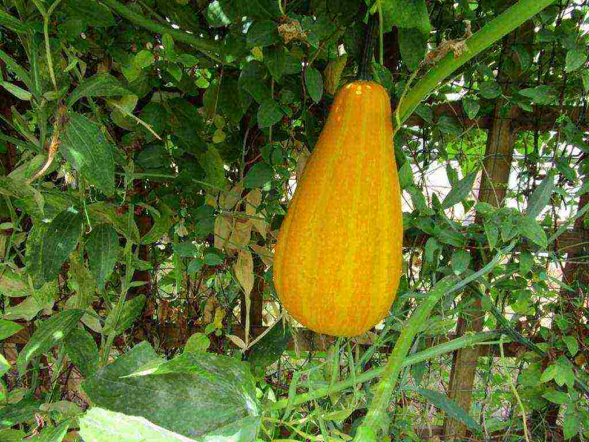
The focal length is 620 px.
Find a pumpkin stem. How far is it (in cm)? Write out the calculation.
Pixel: (368, 49)
Endpoints: (363, 79), (374, 14)
Span in pixels = √((374 - 363)² + (79 - 14)²) = 66 px
Real span ≈ 6.8 cm
Distance = focal length × real span / span in pixels = 620 × 6.8 / 66 = 63.9 cm
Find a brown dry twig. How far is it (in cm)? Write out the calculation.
Pixel: (52, 143)
Endpoints: (29, 184), (66, 107)
Span in pixels = √((66 - 29)² + (184 - 107)²) = 85 px
Real span ≈ 7.6 cm
Distance = focal length × real span / span in pixels = 620 × 7.6 / 85 = 55.4 cm
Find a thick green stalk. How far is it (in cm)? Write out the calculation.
Pixel: (379, 370)
Endpoints: (268, 410), (500, 332)
Span in pixels = √((500 - 268)² + (410 - 332)²) = 245 px
Real span ≈ 28.9 cm
Distance = focal length × real span / span in pixels = 620 × 28.9 / 245 = 73.1 cm
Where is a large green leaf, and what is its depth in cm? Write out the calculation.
Pixel: (89, 152)
Endpoints: (69, 114), (112, 194)
Span in pixels = √((112 - 69)² + (194 - 114)²) = 91 px
Real span ≈ 8.2 cm
Distance = focal length × real span / span in pixels = 620 × 8.2 / 91 = 55.9 cm
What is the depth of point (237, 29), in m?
0.621
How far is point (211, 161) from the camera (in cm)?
72.5
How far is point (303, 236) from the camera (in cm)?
63.6
